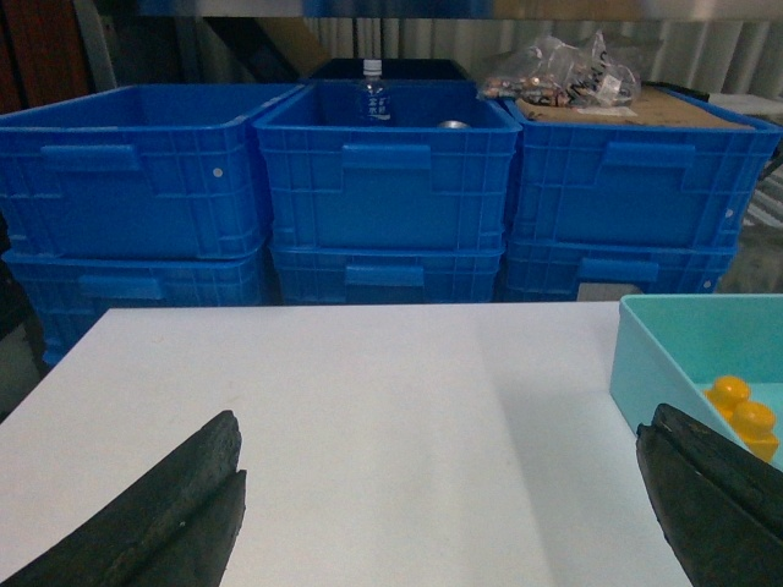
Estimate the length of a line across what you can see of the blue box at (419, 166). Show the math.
Real span ~ 28.8 cm
Edge pixels: (268, 166), (508, 166)
Apparent span = 508 - 268 = 240 px
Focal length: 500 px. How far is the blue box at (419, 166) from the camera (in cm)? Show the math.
Distance from the camera = focal length * real span / apparent span = 500 * 28.8 / 240 = 60.0 cm
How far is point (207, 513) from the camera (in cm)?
8.7
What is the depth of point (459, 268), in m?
0.66
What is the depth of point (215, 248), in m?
0.60
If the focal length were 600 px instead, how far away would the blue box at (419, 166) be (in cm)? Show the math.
Distance from the camera = focal length * real span / apparent span = 600 * 28.8 / 240 = 72.0 cm
